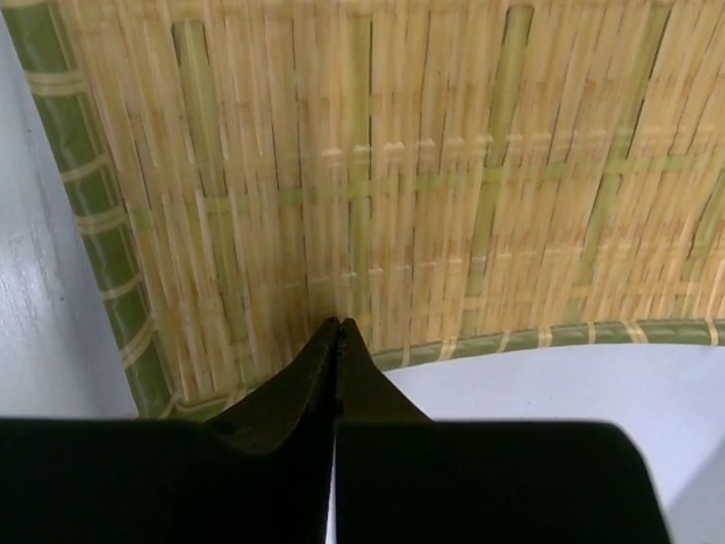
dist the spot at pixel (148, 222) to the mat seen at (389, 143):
59 mm.
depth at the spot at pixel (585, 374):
193 mm.
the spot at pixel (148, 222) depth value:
123 mm.
